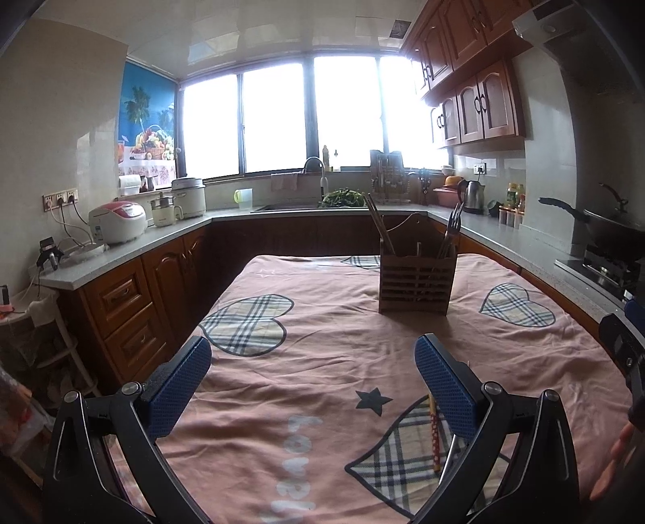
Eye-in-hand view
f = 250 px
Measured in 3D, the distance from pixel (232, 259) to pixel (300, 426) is 1548mm.
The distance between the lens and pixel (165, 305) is 1101mm.
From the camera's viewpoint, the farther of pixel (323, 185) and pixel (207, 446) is pixel (323, 185).
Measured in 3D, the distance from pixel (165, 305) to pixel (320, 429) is 1148mm.
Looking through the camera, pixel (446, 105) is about 1354mm away.
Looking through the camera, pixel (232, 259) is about 1673mm away.
